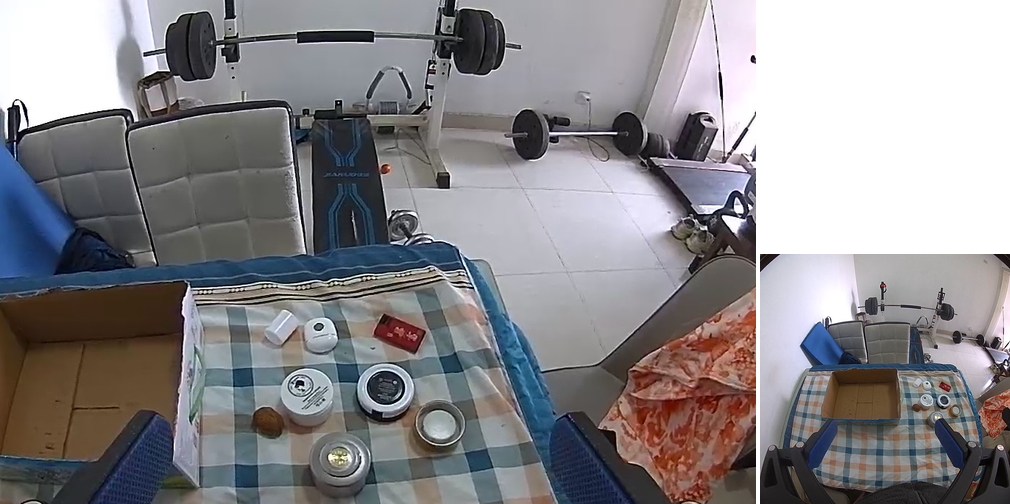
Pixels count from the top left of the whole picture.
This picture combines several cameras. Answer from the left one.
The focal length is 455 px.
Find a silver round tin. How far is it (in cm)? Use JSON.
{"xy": [339, 463], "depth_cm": 48.3}
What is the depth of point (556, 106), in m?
2.482
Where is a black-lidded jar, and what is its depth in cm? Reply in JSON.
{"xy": [385, 392], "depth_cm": 57.4}
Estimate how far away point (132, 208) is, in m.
1.104
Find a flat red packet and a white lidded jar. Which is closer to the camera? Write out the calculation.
Flat red packet: pixel (400, 333), depth ≈ 64.9 cm
White lidded jar: pixel (306, 396), depth ≈ 55.6 cm
Compare the depths: 55.6 < 64.9
Closer: white lidded jar
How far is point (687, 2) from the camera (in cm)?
178.8
